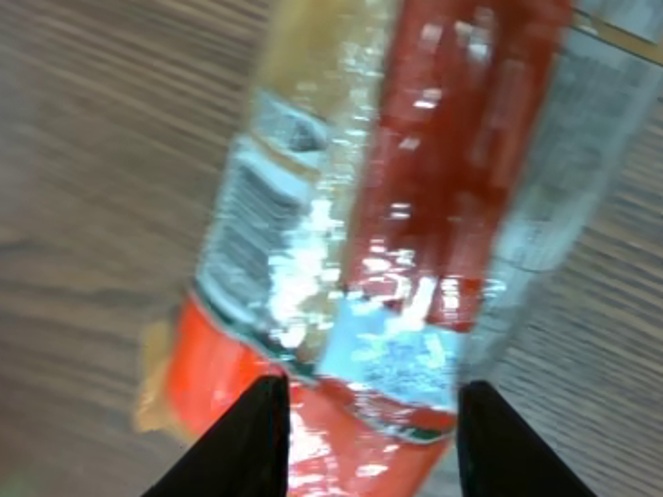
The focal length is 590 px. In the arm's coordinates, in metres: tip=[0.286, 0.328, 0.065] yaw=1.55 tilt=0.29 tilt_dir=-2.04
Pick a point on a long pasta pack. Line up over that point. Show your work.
Long pasta pack: at (413, 186)
Going straight down, the gripper lands at: (416, 317)
Error right in the image ≈ -0.001 m
Error up in the image ≈ 0.029 m
Image right, in the arm's axes = (cos(yaw), sin(yaw)) = (cos(1.55), sin(1.55)) = (0.021, 1.000)
Image up, in the arm's axes = (-sin(yaw), cos(yaw)) = (-1.000, 0.021)
Move = error right × image right + error up × image up = -0.001 × (0.021, 1.000) + 0.029 × (-1.000, 0.021) = (-0.029, 0.000) m
New position = tip + move = (0.286, 0.328) + (-0.029, 0.000) = (0.257, 0.328) m
Length of the move = √((-0.029)² + 0.000²) = 0.029 m
Already lined up (within 0.02 m)? 0.029 ≥ 0.02, so no
